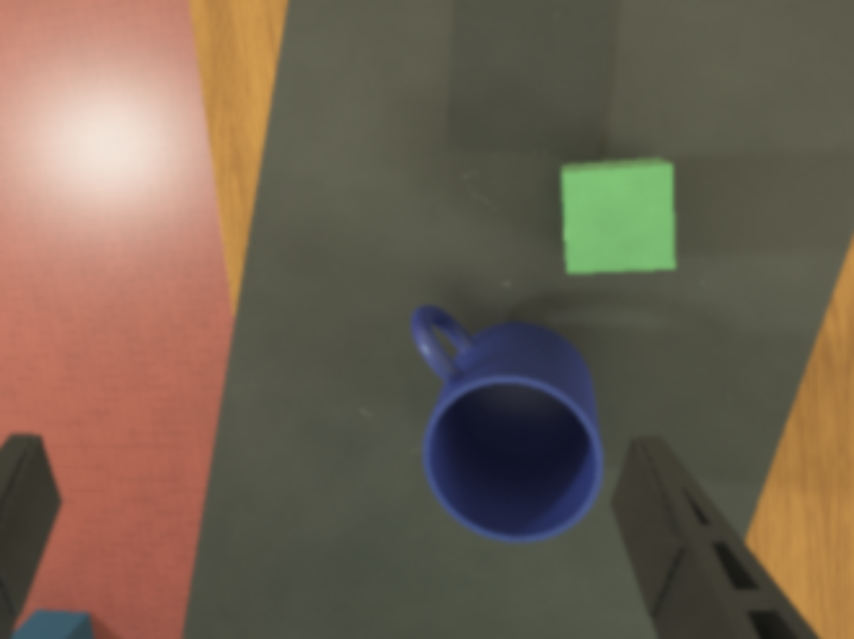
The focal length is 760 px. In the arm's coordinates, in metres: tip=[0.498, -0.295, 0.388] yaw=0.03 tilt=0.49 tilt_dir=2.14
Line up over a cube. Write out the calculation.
Cube: at (619, 216)
Spot straight below the gripper: (490, 214)
Offset right in the image: about 0.063 m
Offset up in the image: about 0.008 m
Image right, in the arm's axes = (cos(yaw), sin(yaw)) = (cos(0.03), sin(0.03)) = (1.000, 0.030)
Image up, in the arm's axes = (-sin(yaw), cos(yaw)) = (-0.030, 1.000)
Move = offset right * image right + offset up * image up = 0.063 * (1.000, 0.030) + 0.008 * (-0.030, 1.000) = (0.063, 0.010) m
New position = tip + move = (0.498, -0.295) + (0.063, 0.010) = (0.561, -0.285) m
Length of the move = sqrt(0.063^2 + 0.010^2) = 0.064 m
Lined up before the move (within 0.02 m)? 0.064 >= 0.02, so no
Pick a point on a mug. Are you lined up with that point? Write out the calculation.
Mug: at (511, 433)
Spot straight below the gripper: (490, 214)
Offset right in the image: about 0.017 m
Offset up in the image: about -0.126 m
Image right, in the arm's axes = (cos(yaw), sin(yaw)) = (cos(0.03), sin(0.03)) = (1.000, 0.030)
Image up, in the arm's axes = (-sin(yaw), cos(yaw)) = (-0.030, 1.000)
Move = offset right * image right + offset up * image up = 0.017 * (1.000, 0.030) + (-0.126) * (-0.030, 1.000) = (0.021, -0.125) m
New position = tip + move = (0.498, -0.295) + (0.021, -0.125) = (0.519, -0.420) m
Length of the move = sqrt(0.021^2 + (-0.125)^2) = 0.127 m
Lined up (within 0.02 m)? 0.127 >= 0.02, so no
